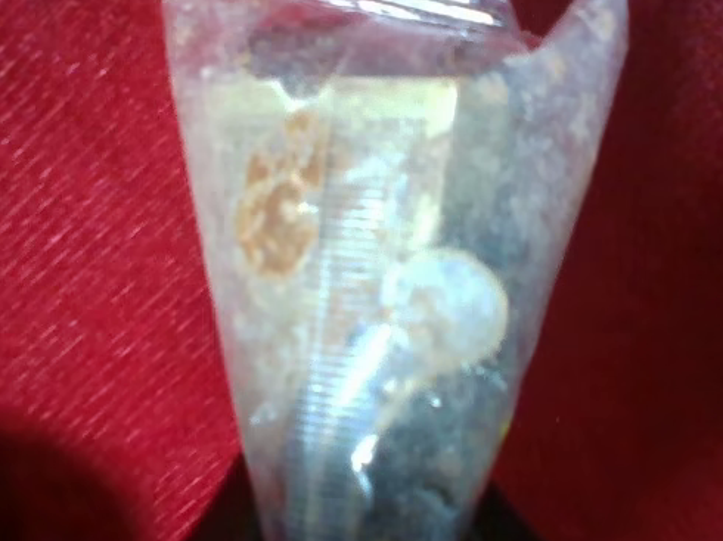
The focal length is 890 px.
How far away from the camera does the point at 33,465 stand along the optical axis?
0.553ft

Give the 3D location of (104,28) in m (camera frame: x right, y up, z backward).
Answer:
(-0.043, 0.041, -0.150)

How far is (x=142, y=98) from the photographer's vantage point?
0.502 ft

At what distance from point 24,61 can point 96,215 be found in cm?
2.8

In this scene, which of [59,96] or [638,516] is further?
[638,516]

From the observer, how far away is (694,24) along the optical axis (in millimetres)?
154

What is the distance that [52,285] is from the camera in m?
0.160

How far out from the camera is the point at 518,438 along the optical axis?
6.74 inches

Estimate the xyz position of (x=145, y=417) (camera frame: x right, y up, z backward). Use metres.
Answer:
(-0.041, -0.028, -0.167)

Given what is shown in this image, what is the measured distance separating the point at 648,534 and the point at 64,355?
0.116 m

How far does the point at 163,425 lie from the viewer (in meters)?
0.168

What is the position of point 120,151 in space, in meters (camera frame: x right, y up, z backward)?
(-0.042, 0.021, -0.155)

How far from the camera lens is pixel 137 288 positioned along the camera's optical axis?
16.1cm

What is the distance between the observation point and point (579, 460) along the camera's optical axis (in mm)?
173

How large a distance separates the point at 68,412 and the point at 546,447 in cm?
9.0

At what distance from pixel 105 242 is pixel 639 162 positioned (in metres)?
0.095

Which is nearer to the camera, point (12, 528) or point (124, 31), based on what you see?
point (124, 31)

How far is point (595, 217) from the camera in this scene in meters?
0.161
